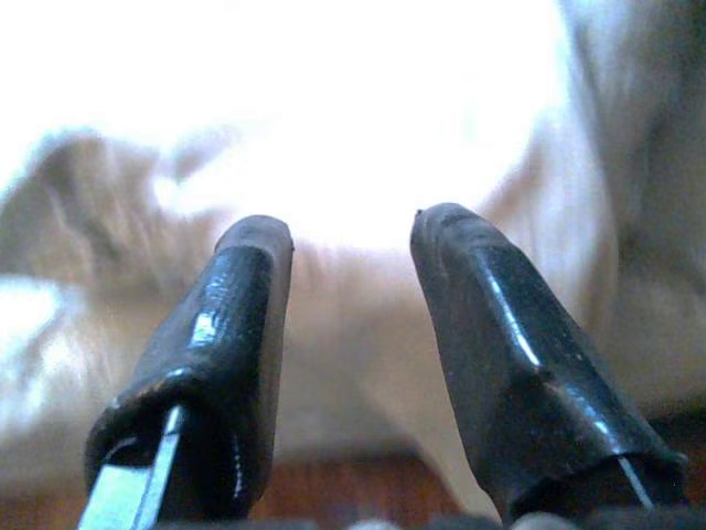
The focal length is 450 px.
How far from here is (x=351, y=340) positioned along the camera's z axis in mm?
243

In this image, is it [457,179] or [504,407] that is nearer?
[504,407]

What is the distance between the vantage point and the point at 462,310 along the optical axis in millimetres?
72

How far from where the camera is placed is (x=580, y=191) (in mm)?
207

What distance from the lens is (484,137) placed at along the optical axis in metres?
0.22

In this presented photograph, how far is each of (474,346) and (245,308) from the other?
0.114ft

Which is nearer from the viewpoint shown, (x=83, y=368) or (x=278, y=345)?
(x=278, y=345)

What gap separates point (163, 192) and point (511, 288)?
244 millimetres

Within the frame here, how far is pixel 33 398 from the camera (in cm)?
36.0

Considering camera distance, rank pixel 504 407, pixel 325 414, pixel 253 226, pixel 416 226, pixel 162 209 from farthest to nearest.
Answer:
1. pixel 325 414
2. pixel 162 209
3. pixel 416 226
4. pixel 253 226
5. pixel 504 407

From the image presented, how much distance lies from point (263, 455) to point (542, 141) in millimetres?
202

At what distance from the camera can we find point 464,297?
2.80 inches

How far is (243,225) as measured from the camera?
3.27 inches

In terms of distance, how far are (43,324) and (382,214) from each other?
0.33m

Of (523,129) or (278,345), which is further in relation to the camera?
(523,129)

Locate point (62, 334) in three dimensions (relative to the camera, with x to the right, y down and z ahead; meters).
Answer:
(-0.246, 0.061, 0.367)

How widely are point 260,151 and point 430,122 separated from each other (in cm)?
9.8

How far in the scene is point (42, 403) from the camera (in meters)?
0.36

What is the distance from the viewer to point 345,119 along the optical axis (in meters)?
0.26

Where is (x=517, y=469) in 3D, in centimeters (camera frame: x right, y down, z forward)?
(2.2, 2.9, 6.0)

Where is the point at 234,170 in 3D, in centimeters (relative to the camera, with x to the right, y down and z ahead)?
(-7.0, -5.2, 25.5)

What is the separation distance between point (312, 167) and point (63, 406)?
296mm

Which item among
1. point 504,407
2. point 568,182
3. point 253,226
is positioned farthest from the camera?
point 568,182
